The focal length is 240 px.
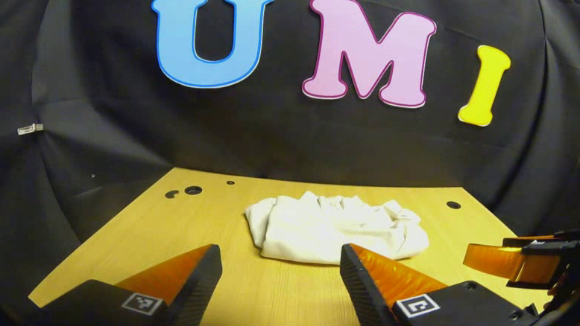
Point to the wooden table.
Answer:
(269,324)

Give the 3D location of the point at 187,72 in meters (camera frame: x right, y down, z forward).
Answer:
(-0.279, -0.274, 0.560)

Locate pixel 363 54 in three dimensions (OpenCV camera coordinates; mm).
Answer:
(187, -303, 519)

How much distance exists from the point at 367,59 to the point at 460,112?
0.357 m

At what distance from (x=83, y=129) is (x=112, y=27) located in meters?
0.410

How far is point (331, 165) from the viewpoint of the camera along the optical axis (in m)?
0.730

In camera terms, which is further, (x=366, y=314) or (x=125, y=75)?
(x=125, y=75)

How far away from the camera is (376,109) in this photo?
608mm

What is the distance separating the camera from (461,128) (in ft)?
2.013

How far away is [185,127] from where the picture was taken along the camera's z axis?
687 mm

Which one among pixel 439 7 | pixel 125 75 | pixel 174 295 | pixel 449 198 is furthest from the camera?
pixel 449 198

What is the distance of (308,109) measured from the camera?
626 mm

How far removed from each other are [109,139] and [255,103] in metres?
0.556

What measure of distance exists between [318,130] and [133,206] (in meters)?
0.592

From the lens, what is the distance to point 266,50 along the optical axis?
532 millimetres

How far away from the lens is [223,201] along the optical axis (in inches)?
25.78

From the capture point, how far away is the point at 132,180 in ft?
2.511

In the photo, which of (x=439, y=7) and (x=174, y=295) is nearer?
(x=174, y=295)

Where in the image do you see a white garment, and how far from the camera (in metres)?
(335,228), 0.546 metres
